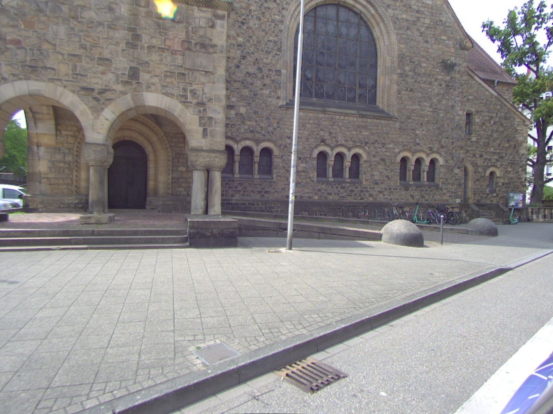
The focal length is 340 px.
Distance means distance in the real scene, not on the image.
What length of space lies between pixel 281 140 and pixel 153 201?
7156 mm

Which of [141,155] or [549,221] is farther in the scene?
[549,221]

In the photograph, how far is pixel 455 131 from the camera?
2127 cm

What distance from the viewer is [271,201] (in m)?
17.8

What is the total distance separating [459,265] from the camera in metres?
7.53

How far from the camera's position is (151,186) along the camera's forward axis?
14.9 m

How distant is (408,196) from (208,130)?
1462 cm

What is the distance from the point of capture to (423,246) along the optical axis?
33.0 ft

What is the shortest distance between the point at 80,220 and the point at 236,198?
29.5ft

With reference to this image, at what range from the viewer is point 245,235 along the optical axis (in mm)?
10367

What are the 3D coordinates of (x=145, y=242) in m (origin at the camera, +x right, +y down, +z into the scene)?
(-3.11, 0.82, 8.04)

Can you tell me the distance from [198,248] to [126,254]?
1.58m

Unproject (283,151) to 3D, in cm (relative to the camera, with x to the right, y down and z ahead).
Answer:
(38, -282, 1804)

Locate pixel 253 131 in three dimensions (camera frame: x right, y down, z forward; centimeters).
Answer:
(-118, -372, 1753)

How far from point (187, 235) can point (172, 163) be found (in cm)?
723

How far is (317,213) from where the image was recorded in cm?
1861

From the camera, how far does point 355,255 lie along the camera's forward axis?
808cm

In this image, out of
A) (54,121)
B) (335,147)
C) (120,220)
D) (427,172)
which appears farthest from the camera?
(427,172)

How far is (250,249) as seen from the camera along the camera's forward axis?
8.10 metres

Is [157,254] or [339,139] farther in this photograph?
[339,139]

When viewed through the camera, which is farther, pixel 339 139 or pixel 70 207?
pixel 339 139

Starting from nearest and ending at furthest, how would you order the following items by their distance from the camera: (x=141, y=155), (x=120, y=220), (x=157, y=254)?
1. (x=157, y=254)
2. (x=120, y=220)
3. (x=141, y=155)

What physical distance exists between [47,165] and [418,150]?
62.0ft
